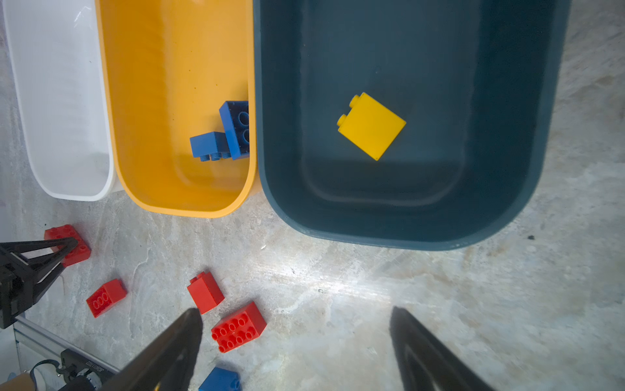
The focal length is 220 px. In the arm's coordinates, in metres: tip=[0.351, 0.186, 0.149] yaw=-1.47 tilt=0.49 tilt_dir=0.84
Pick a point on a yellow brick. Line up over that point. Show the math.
Yellow brick: pixel (372, 124)
Going straight down, the gripper lands at: (340, 234)
Offset right in the image: about 0.028 m
Offset up in the image: about 0.092 m
Image right, in the arm's axes = (cos(yaw), sin(yaw)) = (cos(-1.47), sin(-1.47)) = (0.101, -0.995)
Image up, in the arm's axes = (-sin(yaw), cos(yaw)) = (0.995, 0.101)
Move = offset right * image right + offset up * image up = 0.028 * (0.101, -0.995) + 0.092 * (0.995, 0.101) = (0.094, -0.019) m
New position = tip + move = (0.351, 0.186) + (0.094, -0.019) = (0.445, 0.167) m
Distance to move = sqrt(0.094^2 + (-0.019)^2) = 0.096 m
Lined up before moving (within 0.02 m)? 0.096 >= 0.02, so no
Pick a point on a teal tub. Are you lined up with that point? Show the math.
Teal tub: pixel (405, 242)
Going straight down, the gripper lands at: (340, 234)
Offset right in the image: about 0.051 m
Offset up in the image: about 0.018 m (measured in the arm's xy plane; from this camera angle, the point appears below the landing spot)
Image right, in the arm's axes = (cos(yaw), sin(yaw)) = (cos(-1.47), sin(-1.47)) = (0.101, -0.995)
Image up, in the arm's axes = (-sin(yaw), cos(yaw)) = (0.995, 0.101)
Move = offset right * image right + offset up * image up = 0.051 * (0.101, -0.995) + 0.018 * (0.995, 0.101) = (0.023, -0.049) m
New position = tip + move = (0.351, 0.186) + (0.023, -0.049) = (0.374, 0.137) m
Distance to move = sqrt(0.023^2 + (-0.049)^2) = 0.054 m
Lined up (within 0.02 m)? 0.054 >= 0.02, so no
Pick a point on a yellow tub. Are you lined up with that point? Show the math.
Yellow tub: pixel (152, 101)
Going straight down, the gripper lands at: (340, 234)
Offset right in the image: about -0.208 m
Offset up in the image: about 0.134 m
Image right, in the arm's axes = (cos(yaw), sin(yaw)) = (cos(-1.47), sin(-1.47)) = (0.101, -0.995)
Image up, in the arm's axes = (-sin(yaw), cos(yaw)) = (0.995, 0.101)
Move = offset right * image right + offset up * image up = -0.208 * (0.101, -0.995) + 0.134 * (0.995, 0.101) = (0.112, 0.220) m
New position = tip + move = (0.351, 0.186) + (0.112, 0.220) = (0.463, 0.406) m
Distance to move = sqrt(0.112^2 + 0.220^2) = 0.247 m
Lined up (within 0.02 m)? 0.247 >= 0.02, so no
